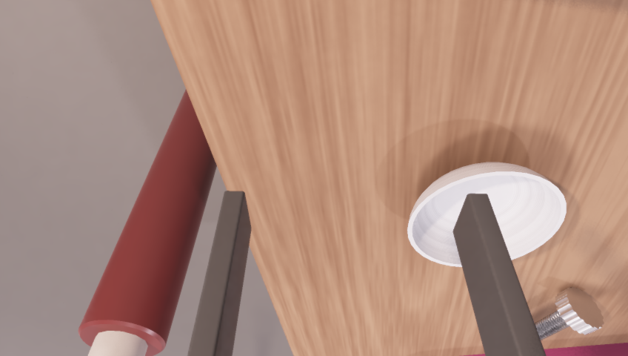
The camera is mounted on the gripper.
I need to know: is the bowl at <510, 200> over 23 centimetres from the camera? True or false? True
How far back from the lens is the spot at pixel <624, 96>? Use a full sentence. Measured from the camera, the spot at pixel <624, 96> is 23 centimetres away.
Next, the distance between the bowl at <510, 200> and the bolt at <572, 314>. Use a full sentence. Between the bowl at <510, 200> and the bolt at <572, 314>, the distance is 14 centimetres.
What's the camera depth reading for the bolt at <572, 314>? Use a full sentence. From where the picture was taken, the bolt at <572, 314> is about 35 centimetres away.
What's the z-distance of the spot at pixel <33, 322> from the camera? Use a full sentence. The spot at pixel <33, 322> has a depth from the camera of 217 centimetres.
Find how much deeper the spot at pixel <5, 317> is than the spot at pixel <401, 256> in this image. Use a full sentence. The range offset of the spot at pixel <5, 317> beyond the spot at pixel <401, 256> is 178 centimetres.
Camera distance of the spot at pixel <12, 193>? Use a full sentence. From where the picture was taken, the spot at pixel <12, 193> is about 144 centimetres away.
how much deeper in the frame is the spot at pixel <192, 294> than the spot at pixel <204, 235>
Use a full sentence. Measured from the camera, the spot at pixel <192, 294> sits behind the spot at pixel <204, 235> by 32 centimetres.
